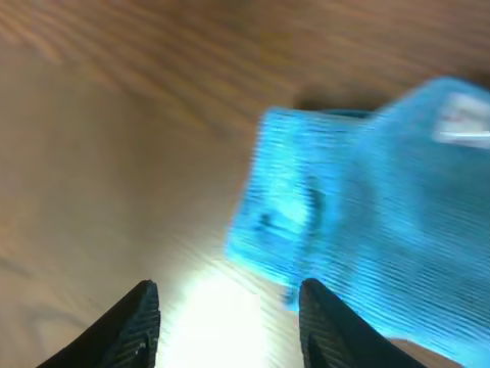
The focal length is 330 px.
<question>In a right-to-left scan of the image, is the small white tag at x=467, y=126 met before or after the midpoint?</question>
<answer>before</answer>
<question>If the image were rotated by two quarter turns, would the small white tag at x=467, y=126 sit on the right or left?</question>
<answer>left</answer>
